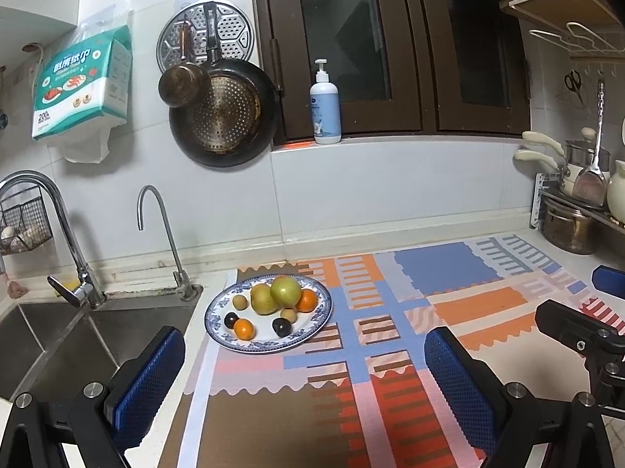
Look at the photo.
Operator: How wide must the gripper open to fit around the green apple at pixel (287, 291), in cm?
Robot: 4.8 cm
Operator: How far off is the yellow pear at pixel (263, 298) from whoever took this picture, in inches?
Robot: 18.2 in
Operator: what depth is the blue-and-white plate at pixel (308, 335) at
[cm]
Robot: 40.8 cm
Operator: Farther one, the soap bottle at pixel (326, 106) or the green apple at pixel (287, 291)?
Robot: the soap bottle
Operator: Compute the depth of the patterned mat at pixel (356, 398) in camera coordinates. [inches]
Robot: 12.2 in
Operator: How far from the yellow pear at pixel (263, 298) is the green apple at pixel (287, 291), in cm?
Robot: 4.8 cm
